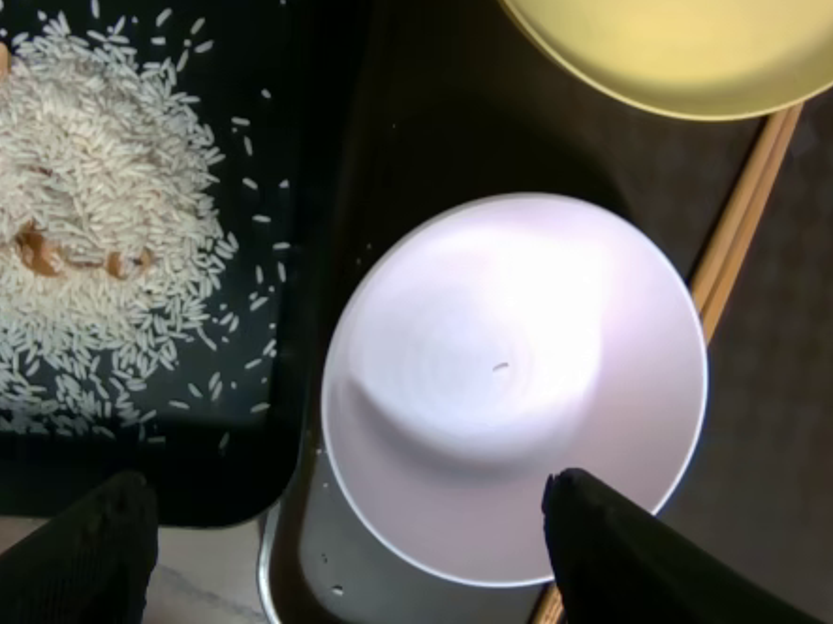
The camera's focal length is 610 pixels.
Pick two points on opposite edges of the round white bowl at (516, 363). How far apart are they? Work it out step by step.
True span ~ 12.0 cm
Edges: (344, 493), (680, 277)
Span in the image = sqrt((680 - 344)**2 + (493 - 277)**2) = 399 px
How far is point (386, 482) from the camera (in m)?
0.208
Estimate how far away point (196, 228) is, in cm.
20.7
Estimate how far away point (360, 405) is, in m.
0.216
